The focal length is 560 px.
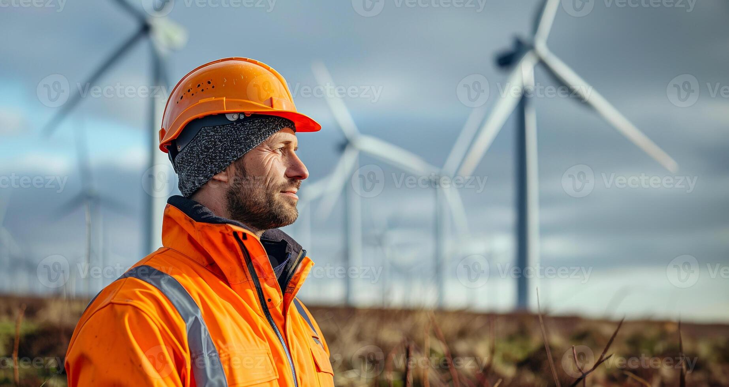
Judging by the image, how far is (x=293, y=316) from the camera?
3379 mm

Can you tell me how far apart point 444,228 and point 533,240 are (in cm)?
590

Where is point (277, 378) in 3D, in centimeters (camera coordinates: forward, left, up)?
(273, 42, -90)

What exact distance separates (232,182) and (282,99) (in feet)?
2.27

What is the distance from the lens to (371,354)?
22.1 ft

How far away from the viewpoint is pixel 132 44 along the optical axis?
1271 centimetres

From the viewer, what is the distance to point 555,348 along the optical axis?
750cm

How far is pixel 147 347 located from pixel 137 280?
1.28 ft

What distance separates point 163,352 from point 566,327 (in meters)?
8.46

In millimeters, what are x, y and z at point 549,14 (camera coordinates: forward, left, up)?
(15352, -5078, 4927)

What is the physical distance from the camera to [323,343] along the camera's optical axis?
12.7ft

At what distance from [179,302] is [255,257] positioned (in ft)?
1.74

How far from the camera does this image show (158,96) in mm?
11273

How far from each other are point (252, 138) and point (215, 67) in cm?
61

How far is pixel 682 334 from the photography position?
9.15 metres

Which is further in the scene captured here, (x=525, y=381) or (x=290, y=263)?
(x=525, y=381)

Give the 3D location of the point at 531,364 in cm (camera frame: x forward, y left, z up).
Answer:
(688, -205, -210)

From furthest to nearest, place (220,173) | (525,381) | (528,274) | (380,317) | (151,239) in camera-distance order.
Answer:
(528,274), (151,239), (380,317), (525,381), (220,173)

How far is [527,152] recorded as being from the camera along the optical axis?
15133mm

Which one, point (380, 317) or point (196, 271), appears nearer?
point (196, 271)

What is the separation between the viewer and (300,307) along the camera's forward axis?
12.6 feet

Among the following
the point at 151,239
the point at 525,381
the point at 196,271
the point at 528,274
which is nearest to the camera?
the point at 196,271

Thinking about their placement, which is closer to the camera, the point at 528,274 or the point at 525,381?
the point at 525,381
